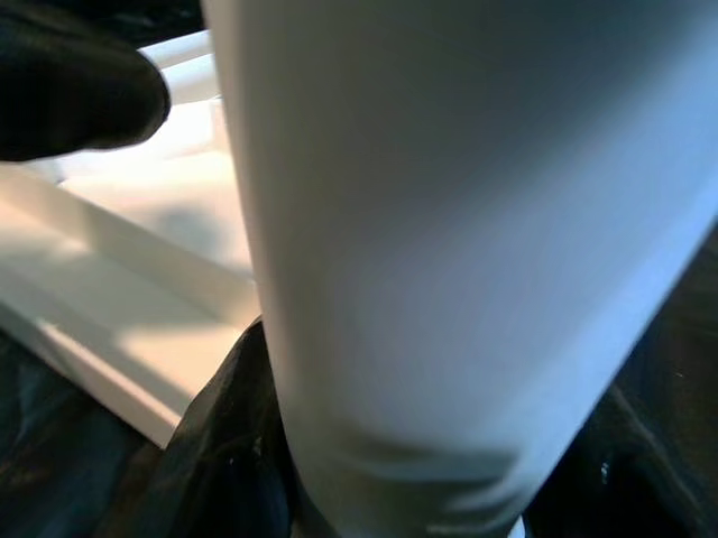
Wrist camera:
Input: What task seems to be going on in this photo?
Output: A smooth white tapered object seems to be being gripped or handled.
Input: Find the distance between the surface at column 36, row 443 and the camera. I need it in centimeters.
Output: 15
Input: Find the distance between the spot seen at column 449, row 257 and the camera. I need it in centimeters.
Output: 5
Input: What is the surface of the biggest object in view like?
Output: It is smooth, plain and white, with no printed pattern, only soft shading.
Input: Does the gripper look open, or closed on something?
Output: It looks closed around the narrow end of a white tapered object.
